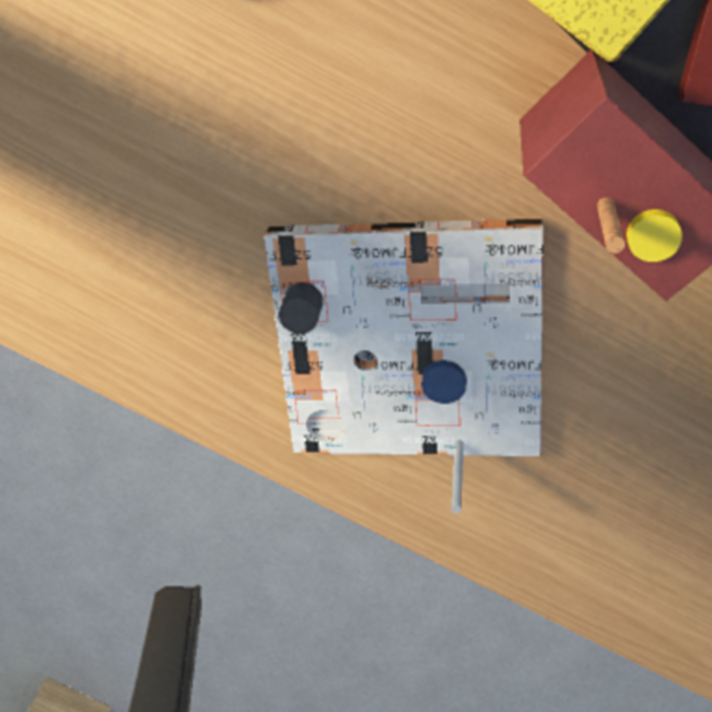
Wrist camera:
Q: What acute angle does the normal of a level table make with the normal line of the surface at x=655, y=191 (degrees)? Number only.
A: 0
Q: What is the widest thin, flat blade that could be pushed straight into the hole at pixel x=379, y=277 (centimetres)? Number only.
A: 1.4
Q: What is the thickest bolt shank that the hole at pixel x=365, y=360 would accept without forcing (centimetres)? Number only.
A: 1.4
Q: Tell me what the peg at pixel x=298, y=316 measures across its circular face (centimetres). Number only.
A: 2.2
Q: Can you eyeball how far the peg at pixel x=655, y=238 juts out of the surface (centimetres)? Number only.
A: 0.6
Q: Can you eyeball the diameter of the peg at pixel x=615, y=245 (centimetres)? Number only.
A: 0.7
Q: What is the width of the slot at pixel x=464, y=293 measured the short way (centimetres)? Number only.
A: 1.2
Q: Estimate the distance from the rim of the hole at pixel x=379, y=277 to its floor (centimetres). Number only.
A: 0.4
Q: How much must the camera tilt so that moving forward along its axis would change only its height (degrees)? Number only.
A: 33
